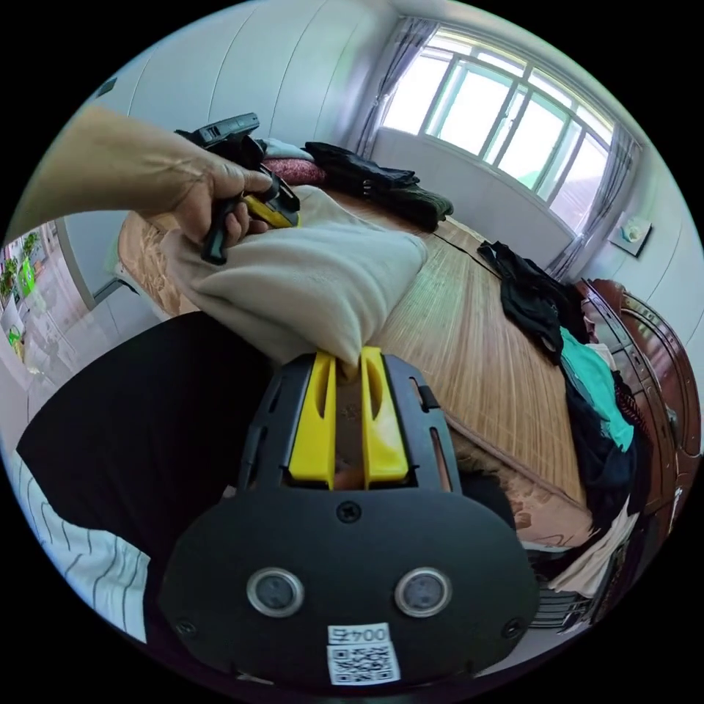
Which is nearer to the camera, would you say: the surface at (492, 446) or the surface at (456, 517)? The surface at (456, 517)
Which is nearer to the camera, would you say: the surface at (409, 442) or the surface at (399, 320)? The surface at (409, 442)
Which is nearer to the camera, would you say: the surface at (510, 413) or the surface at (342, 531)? The surface at (342, 531)
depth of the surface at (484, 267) 69.8 centimetres
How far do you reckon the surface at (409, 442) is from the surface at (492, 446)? 24.5 centimetres
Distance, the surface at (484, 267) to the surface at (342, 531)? 94.7 centimetres
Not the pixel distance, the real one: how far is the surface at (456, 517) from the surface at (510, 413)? 32.4 centimetres
